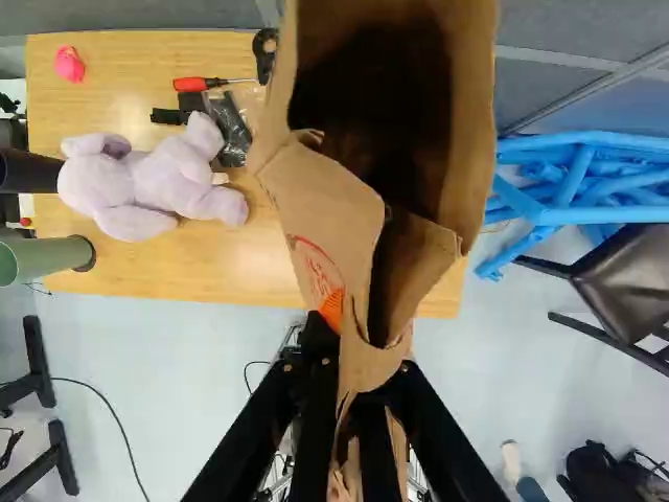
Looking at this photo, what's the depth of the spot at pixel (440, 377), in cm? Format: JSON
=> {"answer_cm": 144}
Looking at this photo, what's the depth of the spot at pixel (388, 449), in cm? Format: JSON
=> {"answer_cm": 9}
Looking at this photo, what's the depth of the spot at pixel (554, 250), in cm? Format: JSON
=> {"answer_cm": 132}
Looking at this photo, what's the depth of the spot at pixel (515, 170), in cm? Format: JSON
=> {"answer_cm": 123}
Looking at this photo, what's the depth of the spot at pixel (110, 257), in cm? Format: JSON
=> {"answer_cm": 60}
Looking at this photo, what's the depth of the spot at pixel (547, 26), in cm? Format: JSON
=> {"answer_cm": 48}
